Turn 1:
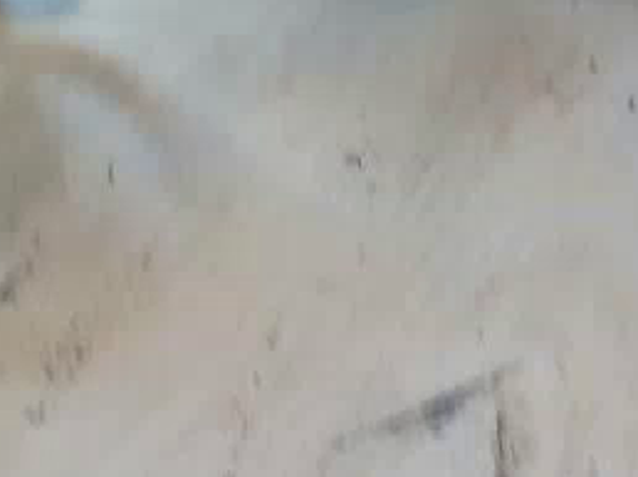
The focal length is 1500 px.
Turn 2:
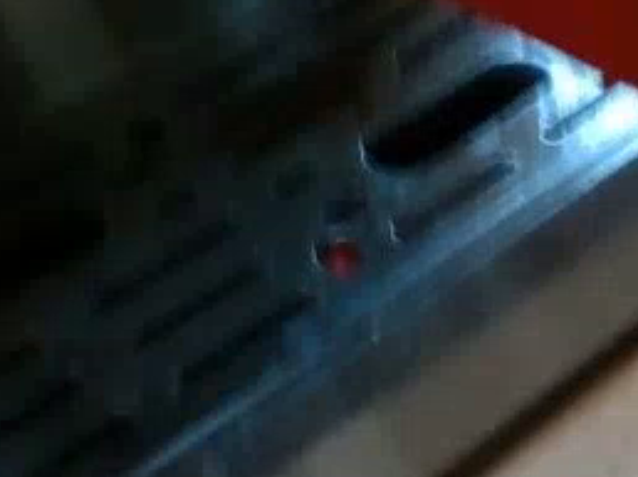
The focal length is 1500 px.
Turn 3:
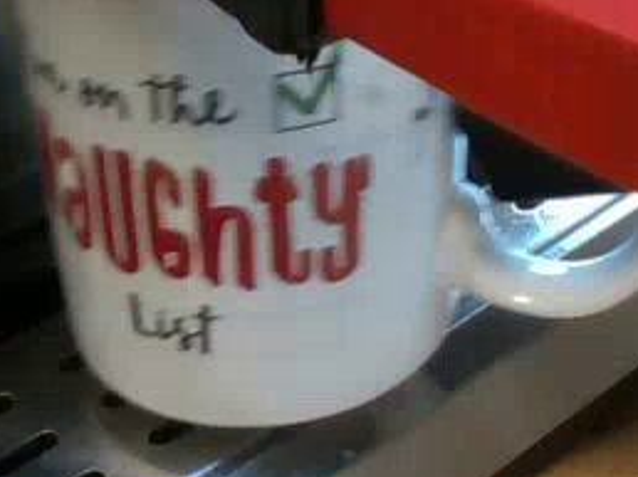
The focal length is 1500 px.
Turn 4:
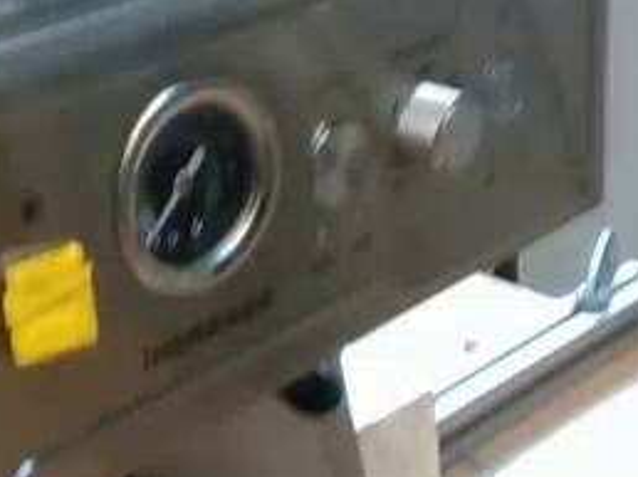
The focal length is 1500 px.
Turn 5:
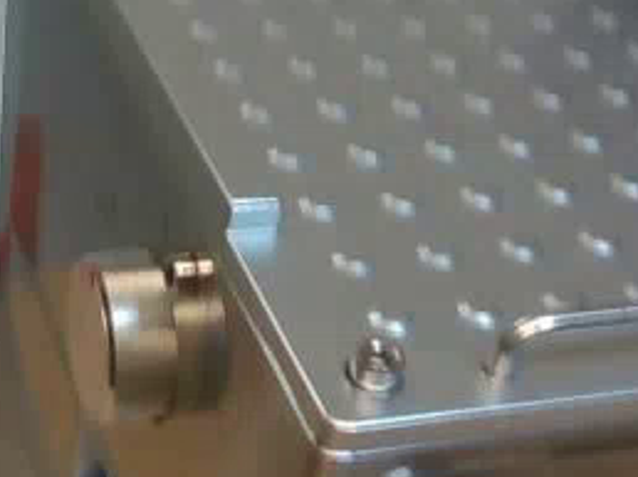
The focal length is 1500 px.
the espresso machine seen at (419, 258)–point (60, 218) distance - 142 mm.
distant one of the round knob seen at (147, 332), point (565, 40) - Point (565, 40).
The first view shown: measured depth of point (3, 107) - 474 mm.
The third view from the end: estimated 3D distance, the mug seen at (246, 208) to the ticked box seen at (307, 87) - 25 mm.
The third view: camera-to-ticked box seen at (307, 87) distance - 229 mm.
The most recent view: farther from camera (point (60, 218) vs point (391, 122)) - Point (60, 218).
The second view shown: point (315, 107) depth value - 362 mm.
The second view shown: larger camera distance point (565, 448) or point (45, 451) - Point (565, 448).
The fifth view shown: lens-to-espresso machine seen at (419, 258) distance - 282 mm.
